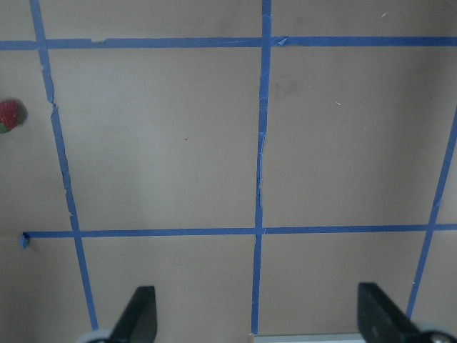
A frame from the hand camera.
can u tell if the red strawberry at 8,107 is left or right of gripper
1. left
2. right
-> 1
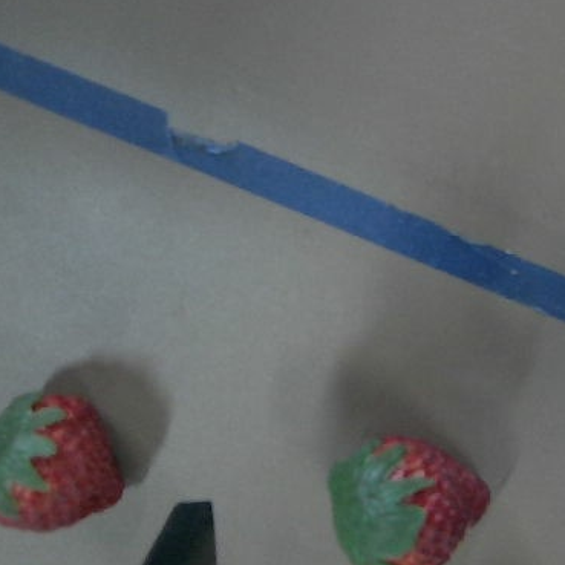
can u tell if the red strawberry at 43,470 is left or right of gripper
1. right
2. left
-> 2
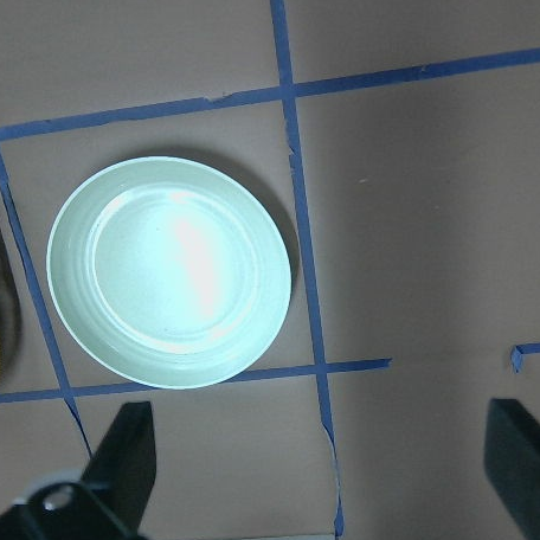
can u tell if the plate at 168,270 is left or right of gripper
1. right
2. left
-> 2
